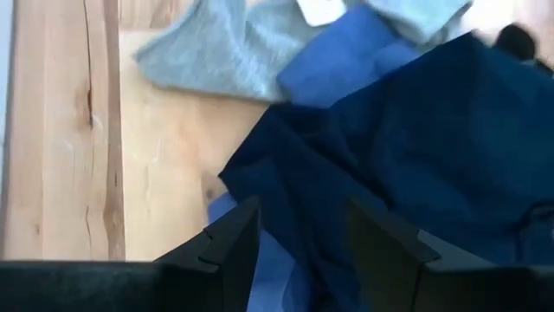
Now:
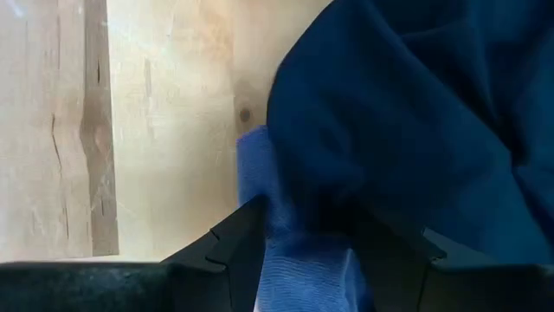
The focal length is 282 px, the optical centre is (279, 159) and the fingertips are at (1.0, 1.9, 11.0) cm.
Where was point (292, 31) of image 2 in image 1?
[236, 137]
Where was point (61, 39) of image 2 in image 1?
[94, 160]
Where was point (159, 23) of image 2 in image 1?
[153, 145]
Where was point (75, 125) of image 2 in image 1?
[100, 211]
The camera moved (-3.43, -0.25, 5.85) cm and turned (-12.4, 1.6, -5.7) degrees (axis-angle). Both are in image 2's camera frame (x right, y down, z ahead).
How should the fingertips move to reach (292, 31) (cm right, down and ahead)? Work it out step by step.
Match in image 1: (236, 137)
Lens distortion: small
With the camera's turn undone = (236, 137) rotated by (12.4, -1.6, 5.7) degrees = (231, 68)
Disparity in x = 231 - 292 = -61 px
Pixels from centre = 231 - 279 = -48 px
Depth = (focal length * move right - pixels from centre * move ahead) / disparity = (282 * (-3.43) - (-48) * 5.85) / (-61) = (-967.26 - (-280.8)) / (-61) = -686.46 / (-61) = 11.3 cm
Right of the camera = (x - centre x) * depth / focal length = (292 - 279) * 11.3 / 282 = 0.5 cm
Down from the camera = (y - centre y) * depth / focal length = (31 - 159) * 11.3 / 282 = -5.1 cm
From the fingertips = (right, down, depth) - fingertips = (0.5, -5.1, 11.3) - (1.0, 1.9, 11.0) = (-0.5, -7.0, 0.3) cm
Would closing now pinch that exact spot? no
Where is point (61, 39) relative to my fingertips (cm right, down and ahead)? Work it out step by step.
Match in image 1: (94, 160)
Lens distortion: small
With the camera's turn undone = (94, 160) rotated by (12.4, -1.6, 5.7) degrees = (81, 78)
Disparity in y = 78 - 39 = 39 px
Pixels from centre = 78 - 159 = -81 px
Depth = (focal length * move down - pixels from centre * move ahead) / disparity = (282 * (-0.25) - (-81) * 5.85) / 39 = (-70.5 - (-473.85)) / 39 = 403.35 / 39 = 10.3 cm
Right of the camera ≈ -8.1 cm
Down from the camera ≈ -4.5 cm
From the fingertips = (right, down, depth) - fingertips = (-8.1, -4.5, 10.3) - (1.0, 1.9, 11.0) = (-9.1, -6.4, -0.7) cm
Would closing now pinch that exact spot? no
